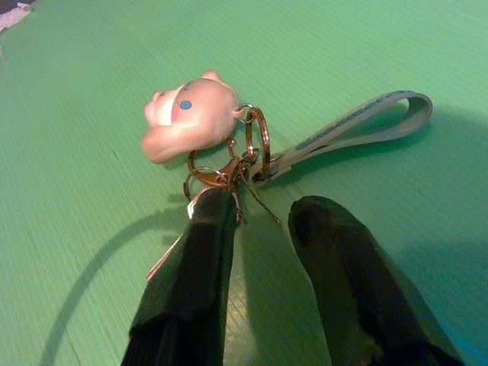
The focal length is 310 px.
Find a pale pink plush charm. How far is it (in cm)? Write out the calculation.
Position in the image: (191, 117)
Edges: (142, 136), (236, 98)
Apparent span = sqrt((236 - 142)^2 + (136 - 98)^2) = 101 px
Actual span ≈ 3.9 cm
Depth = focal length * actual span / apparent span = 310 * 3.9 / 101 = 12.0 cm
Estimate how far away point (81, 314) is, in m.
0.122
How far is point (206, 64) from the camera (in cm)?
16.0
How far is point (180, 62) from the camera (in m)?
0.166
